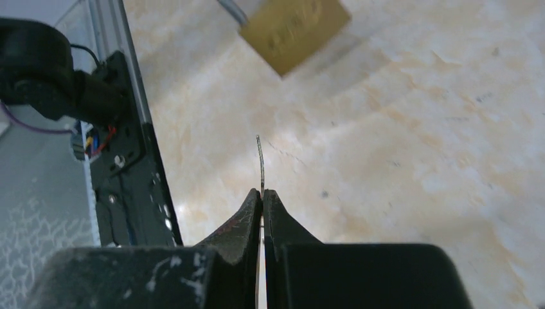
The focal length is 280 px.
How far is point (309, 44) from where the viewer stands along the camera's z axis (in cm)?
19.8

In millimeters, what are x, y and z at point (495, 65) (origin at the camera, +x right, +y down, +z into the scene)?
(173, -70, 214)

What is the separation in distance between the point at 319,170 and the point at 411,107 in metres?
0.095

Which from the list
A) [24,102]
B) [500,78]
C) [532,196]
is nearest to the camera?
[532,196]

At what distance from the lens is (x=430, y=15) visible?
0.244m

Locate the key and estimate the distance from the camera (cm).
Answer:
[260,161], 28.5 cm

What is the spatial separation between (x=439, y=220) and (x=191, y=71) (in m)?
0.320

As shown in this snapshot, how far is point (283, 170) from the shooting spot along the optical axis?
0.271 meters

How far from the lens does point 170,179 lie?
33.3 cm

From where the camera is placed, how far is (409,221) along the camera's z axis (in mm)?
215

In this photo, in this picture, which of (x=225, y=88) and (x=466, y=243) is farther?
(x=225, y=88)

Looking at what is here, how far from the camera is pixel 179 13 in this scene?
402 mm

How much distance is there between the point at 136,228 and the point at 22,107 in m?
0.418

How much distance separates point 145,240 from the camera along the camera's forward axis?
324 millimetres

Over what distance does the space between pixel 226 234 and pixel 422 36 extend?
9.88 inches

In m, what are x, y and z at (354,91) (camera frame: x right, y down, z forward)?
(0.076, -0.060, 0.258)

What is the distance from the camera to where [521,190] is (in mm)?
190

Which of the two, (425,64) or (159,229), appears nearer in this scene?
(425,64)
